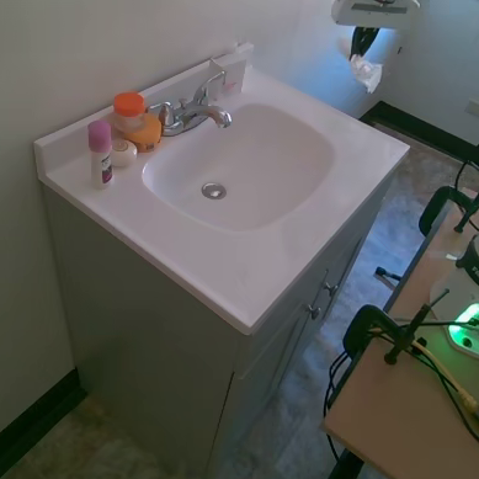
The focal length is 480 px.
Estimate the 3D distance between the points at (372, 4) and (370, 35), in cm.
8.0
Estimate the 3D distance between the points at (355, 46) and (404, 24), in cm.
11.7
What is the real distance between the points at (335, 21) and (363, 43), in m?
0.110
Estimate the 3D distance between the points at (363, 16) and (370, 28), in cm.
4.6
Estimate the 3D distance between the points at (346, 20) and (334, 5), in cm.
4.3
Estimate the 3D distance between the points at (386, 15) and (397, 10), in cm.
2.7
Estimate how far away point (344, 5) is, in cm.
103.3
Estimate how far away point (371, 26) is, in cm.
109.6
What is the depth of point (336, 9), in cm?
103.9
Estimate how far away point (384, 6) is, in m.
1.061
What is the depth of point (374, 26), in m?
1.099
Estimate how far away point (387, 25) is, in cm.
109.5
